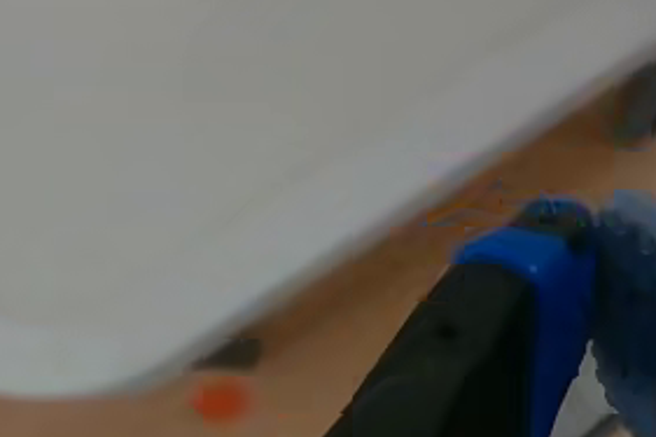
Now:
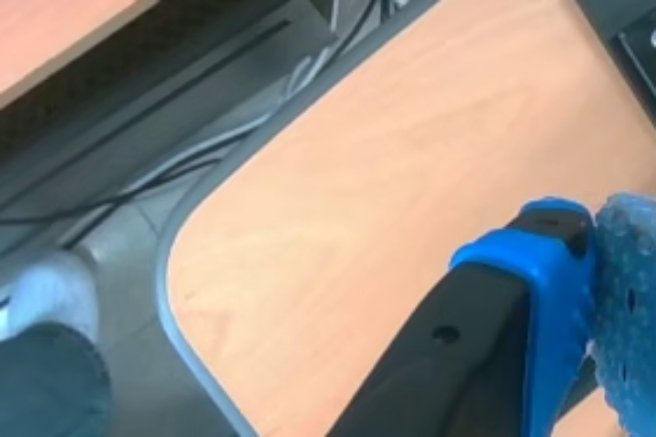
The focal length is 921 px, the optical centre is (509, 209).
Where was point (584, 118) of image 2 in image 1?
out of view
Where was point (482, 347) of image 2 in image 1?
on the gripper
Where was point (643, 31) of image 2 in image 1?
out of view
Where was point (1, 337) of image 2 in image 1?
out of view
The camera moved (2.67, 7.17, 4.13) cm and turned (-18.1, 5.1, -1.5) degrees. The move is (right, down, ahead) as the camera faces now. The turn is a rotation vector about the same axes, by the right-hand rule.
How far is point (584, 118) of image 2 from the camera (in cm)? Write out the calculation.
In image 1: out of view, so can't triangulate
Depth by eye ~ 42.9 cm
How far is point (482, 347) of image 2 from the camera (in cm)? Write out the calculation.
In image 1: it moves with the camera, so can't triangulate
Depth by eye ~ 9.1 cm
